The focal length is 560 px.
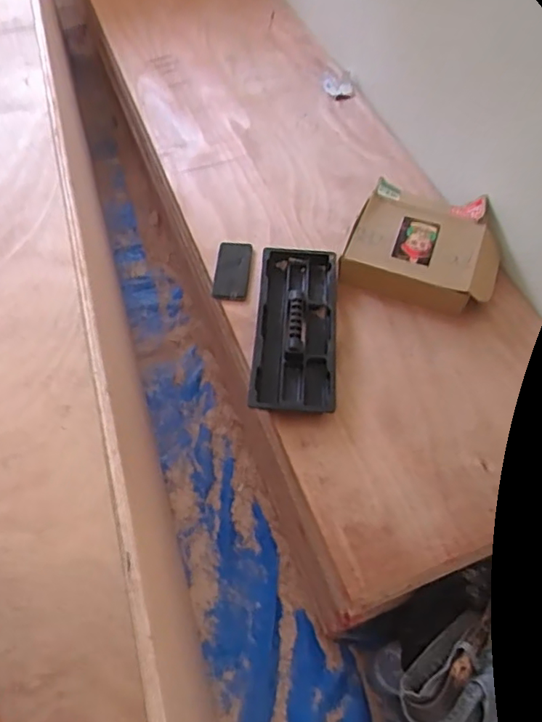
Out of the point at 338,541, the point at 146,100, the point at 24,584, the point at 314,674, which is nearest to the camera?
the point at 24,584

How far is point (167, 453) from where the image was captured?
1288 mm

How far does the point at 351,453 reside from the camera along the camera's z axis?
0.964 m

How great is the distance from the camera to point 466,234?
1.113 metres

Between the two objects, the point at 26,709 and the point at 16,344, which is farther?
the point at 16,344

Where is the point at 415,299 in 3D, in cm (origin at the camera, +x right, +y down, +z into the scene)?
(28.0, -11.9, 108.9)

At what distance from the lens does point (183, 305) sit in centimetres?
149.2

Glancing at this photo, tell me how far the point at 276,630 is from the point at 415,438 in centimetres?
46.6

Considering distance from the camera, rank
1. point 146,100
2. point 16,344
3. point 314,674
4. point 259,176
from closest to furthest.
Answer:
point 16,344, point 314,674, point 259,176, point 146,100

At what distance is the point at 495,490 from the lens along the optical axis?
927 millimetres

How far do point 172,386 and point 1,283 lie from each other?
62.3 cm

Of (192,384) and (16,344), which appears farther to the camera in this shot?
(192,384)

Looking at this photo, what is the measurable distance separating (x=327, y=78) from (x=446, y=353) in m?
0.861

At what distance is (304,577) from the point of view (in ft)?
3.613

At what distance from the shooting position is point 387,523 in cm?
90.7

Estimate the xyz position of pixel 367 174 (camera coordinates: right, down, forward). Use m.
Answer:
(0.221, -0.428, 1.291)

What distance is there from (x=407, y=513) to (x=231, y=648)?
0.449 m

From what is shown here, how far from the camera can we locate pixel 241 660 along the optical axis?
1055 mm

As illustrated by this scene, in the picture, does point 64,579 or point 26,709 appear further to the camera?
point 64,579

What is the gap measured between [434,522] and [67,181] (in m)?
0.814

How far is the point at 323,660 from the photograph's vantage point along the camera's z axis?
1.056m

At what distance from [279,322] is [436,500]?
0.428 meters

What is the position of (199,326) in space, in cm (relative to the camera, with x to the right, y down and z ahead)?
(-18.2, -8.8, 143.0)
